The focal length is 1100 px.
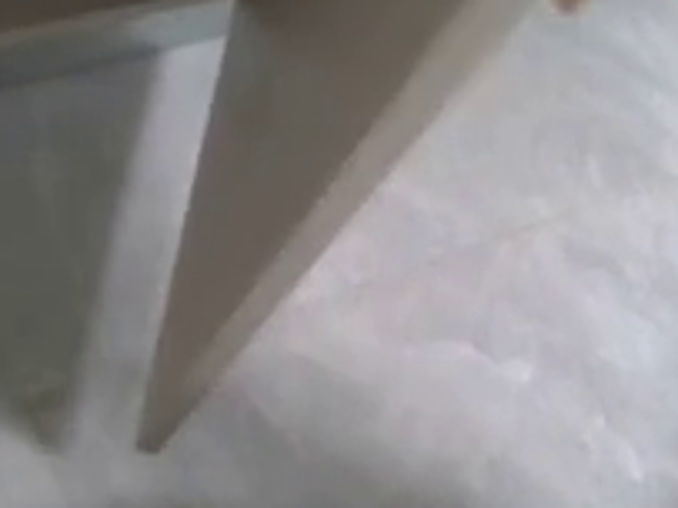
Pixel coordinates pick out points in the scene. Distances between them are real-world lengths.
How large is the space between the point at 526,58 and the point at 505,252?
0.227m

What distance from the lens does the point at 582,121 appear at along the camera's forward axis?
1.148 meters

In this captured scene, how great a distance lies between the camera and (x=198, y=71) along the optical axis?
3.193ft

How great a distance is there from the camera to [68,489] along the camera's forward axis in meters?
0.778

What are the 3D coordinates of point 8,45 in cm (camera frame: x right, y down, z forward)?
(-23.9, -15.0, 76.8)

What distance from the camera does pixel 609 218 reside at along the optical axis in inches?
43.57

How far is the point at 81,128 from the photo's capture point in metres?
0.907

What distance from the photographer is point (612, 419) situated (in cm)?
100.5

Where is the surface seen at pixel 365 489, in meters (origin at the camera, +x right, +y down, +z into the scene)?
(0.018, 0.192, 0.878)

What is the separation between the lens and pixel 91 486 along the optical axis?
78.5cm

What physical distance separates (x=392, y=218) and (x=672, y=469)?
0.343m

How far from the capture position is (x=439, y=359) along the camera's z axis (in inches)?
37.61

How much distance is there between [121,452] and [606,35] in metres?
0.716

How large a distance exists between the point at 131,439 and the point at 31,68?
0.326 m

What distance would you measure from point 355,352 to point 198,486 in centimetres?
18.5

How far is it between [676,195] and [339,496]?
518 mm

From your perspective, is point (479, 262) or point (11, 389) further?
point (479, 262)

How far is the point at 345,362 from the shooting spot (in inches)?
36.04

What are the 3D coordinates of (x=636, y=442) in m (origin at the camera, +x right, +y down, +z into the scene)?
(0.265, 0.172, 1.004)
